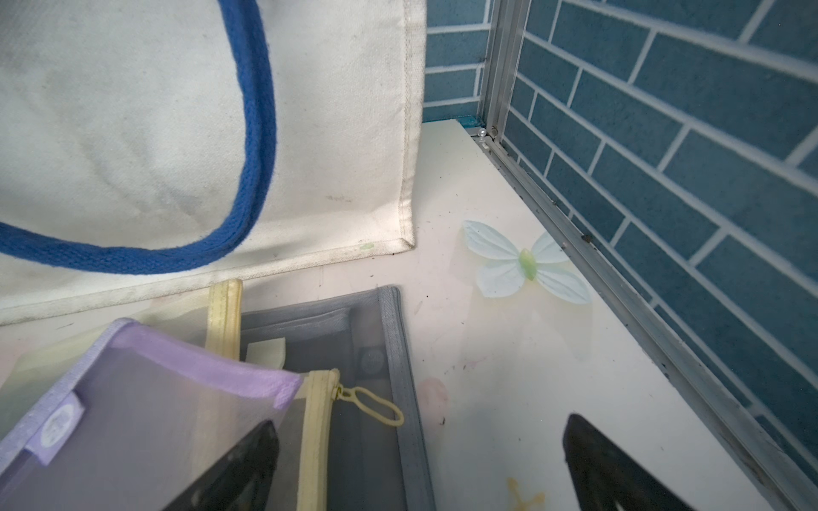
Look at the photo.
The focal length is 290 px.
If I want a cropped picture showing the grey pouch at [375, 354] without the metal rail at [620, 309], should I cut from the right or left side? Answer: right
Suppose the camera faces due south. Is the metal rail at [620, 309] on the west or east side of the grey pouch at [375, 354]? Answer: west
